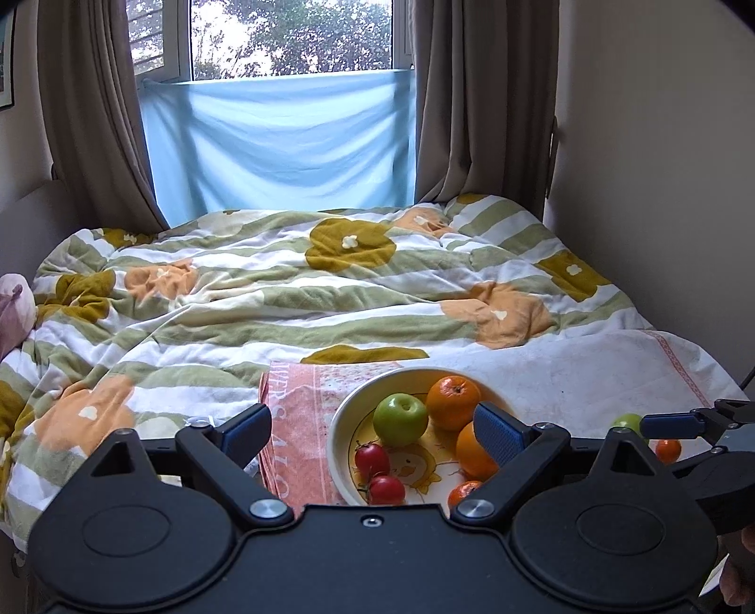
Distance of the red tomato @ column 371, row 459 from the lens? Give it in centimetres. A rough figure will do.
31 centimetres.
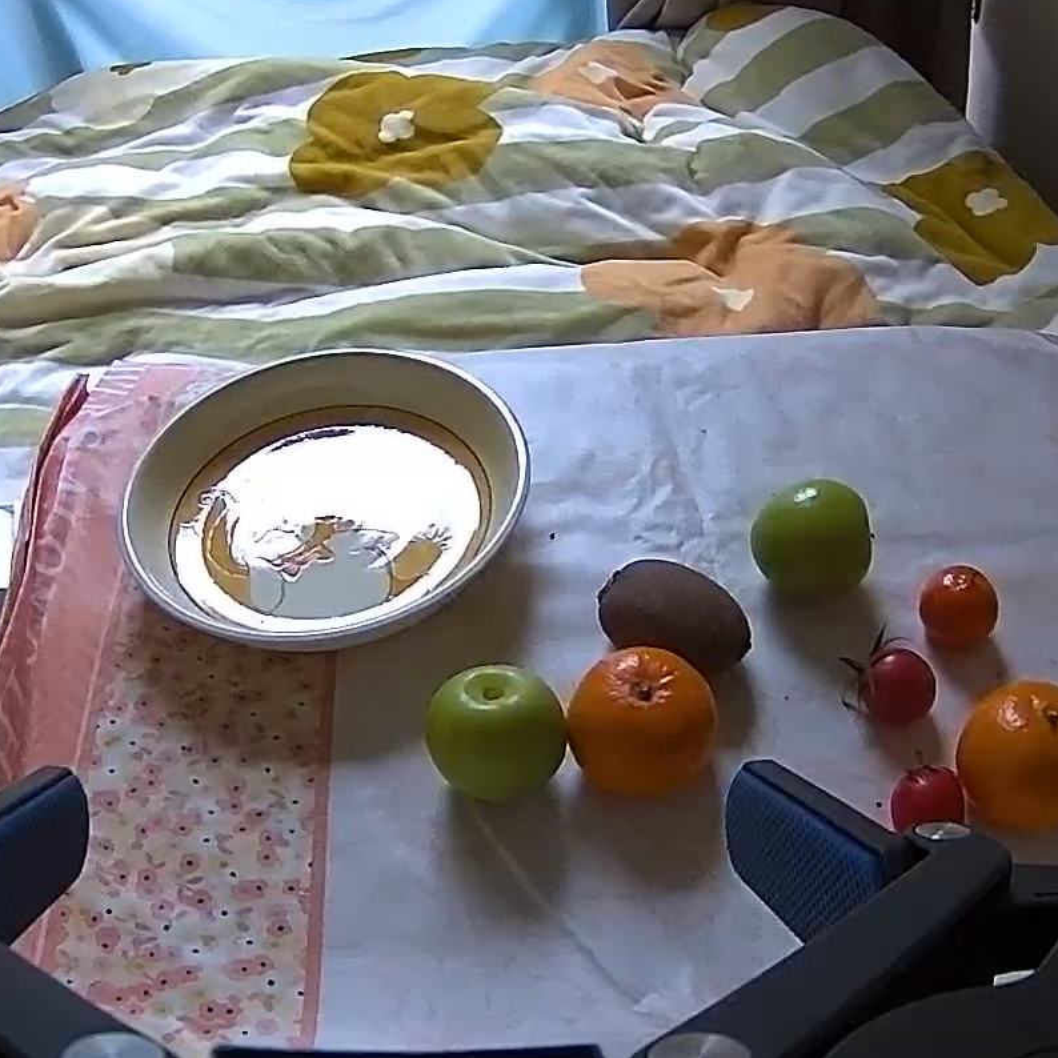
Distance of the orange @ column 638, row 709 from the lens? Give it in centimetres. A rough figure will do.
36 centimetres.
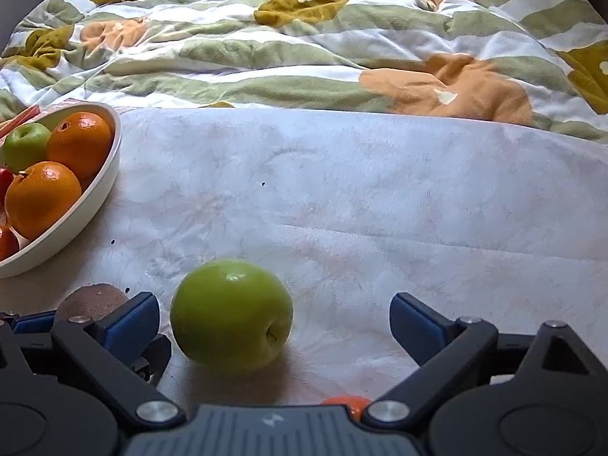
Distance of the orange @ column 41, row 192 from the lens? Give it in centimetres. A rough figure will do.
24 centimetres.
